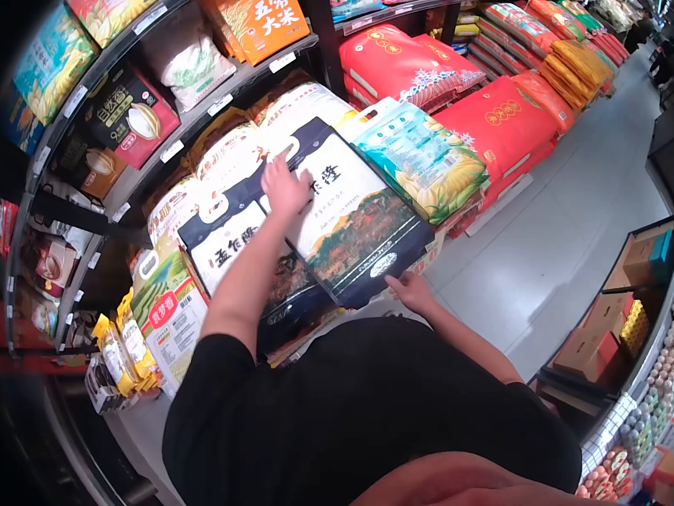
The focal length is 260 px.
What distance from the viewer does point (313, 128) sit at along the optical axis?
25.85 inches

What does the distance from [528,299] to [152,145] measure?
7.185 feet

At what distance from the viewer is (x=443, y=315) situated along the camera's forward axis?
489 mm

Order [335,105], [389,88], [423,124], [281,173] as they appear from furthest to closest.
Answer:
[335,105] > [389,88] > [423,124] > [281,173]

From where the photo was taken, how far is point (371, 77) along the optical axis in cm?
85.2

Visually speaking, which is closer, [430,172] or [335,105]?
[430,172]

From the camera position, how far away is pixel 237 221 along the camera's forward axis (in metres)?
0.692

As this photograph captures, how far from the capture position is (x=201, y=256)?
2.188 feet

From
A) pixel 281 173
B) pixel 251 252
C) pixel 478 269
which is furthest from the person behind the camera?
pixel 478 269

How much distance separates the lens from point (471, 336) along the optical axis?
1.496ft

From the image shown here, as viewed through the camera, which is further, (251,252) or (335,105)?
(335,105)

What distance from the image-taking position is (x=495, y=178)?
0.787 metres

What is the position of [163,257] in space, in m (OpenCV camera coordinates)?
(-0.519, 0.011, 0.648)

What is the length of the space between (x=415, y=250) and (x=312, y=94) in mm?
890

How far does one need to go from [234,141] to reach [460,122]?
939mm

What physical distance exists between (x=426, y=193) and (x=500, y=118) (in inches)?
22.39

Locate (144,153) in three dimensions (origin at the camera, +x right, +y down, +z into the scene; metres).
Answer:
(-0.730, -0.361, 0.713)

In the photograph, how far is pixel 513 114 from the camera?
77.7 cm

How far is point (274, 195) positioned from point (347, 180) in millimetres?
180

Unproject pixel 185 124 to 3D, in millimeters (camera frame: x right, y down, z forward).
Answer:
(-572, -465, 751)

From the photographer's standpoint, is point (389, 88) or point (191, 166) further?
point (191, 166)

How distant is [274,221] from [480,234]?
4.773 feet

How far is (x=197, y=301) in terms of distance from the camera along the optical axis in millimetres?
585
